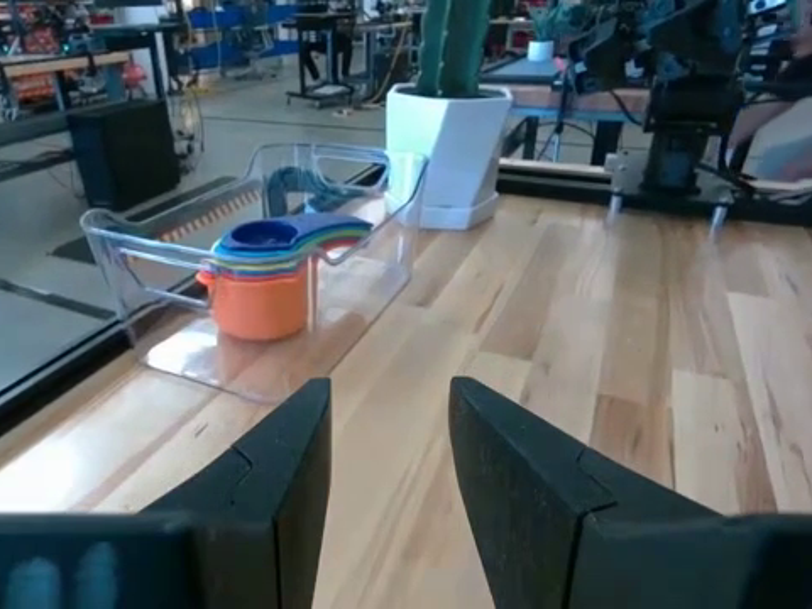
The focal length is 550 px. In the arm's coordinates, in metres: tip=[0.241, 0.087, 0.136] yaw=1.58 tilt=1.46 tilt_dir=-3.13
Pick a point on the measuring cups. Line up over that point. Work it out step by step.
Measuring cups: at (261, 278)
Where the gripper would land: below the picture
Error right in the picture ≈ -0.072 m
Error up in the picture ≈ 0.259 m
Picture right, in the arm's axes = (cos(yaw), sin(yaw)) = (cos(1.58), sin(1.58)) = (-0.009, 1.000)
Picture up, in the arm's axes = (-sin(yaw), cos(yaw)) = (-1.000, -0.009)
Move = error right × picture right + error up × picture up = -0.072 × (-0.009, 1.000) + 0.259 × (-1.000, -0.009) = (-0.258, -0.074) m
Target = tip + move = (0.241, 0.087) + (-0.258, -0.074) = (-0.017, 0.013) m
Distance to move = √((-0.258)² + (-0.074)²) = 0.268 m
Already lined up (within 0.02 m)? 0.268 ≥ 0.02, so no
